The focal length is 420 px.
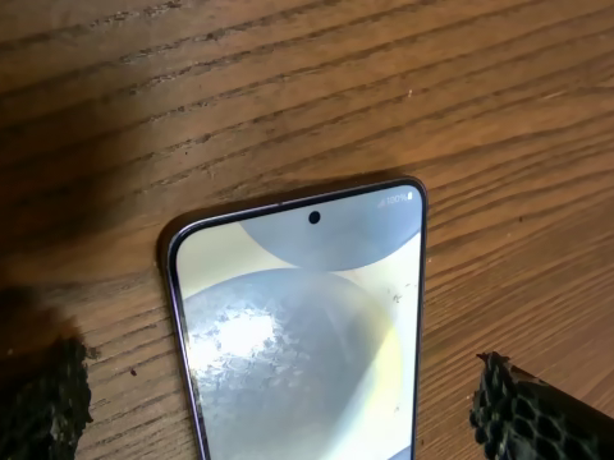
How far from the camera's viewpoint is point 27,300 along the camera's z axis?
3.31 inches

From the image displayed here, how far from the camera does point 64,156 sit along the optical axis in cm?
8.1

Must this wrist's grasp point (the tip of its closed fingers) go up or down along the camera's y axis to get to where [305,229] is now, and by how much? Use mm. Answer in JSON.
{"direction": "up", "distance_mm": 34}

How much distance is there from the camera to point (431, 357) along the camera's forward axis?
160 millimetres

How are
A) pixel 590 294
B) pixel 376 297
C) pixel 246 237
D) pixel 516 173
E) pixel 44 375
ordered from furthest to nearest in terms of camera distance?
pixel 590 294
pixel 516 173
pixel 376 297
pixel 246 237
pixel 44 375

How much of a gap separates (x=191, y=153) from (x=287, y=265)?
3.6 cm

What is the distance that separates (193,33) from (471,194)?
10.3 centimetres

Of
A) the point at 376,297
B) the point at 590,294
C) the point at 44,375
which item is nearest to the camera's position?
the point at 44,375

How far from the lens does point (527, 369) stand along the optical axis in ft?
0.656

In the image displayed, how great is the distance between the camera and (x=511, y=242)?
6.47 inches

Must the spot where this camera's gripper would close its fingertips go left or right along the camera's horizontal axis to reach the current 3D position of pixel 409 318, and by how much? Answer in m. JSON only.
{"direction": "right", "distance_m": 0.039}

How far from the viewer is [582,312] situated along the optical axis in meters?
0.212

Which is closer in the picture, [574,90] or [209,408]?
[209,408]

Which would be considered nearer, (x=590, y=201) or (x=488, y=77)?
(x=488, y=77)

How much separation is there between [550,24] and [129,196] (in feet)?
0.472

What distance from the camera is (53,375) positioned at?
8.1 cm

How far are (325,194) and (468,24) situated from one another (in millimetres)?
69

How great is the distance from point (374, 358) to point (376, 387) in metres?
0.012

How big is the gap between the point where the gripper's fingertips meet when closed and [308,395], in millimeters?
33

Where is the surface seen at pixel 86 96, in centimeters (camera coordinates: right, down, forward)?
(-4.4, -2.7, 8.0)

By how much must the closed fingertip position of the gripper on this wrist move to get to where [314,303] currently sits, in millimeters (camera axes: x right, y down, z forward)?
(8, -14, 19)

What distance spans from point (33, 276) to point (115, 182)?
0.086 feet

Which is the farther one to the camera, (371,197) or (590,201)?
(590,201)

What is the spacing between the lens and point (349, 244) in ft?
0.373

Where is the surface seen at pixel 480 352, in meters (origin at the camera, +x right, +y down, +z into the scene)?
(0.072, 0.051, 0.176)

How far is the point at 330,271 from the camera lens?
11.3cm

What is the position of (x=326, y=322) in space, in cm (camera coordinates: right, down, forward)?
(0.5, 2.6, 11.8)
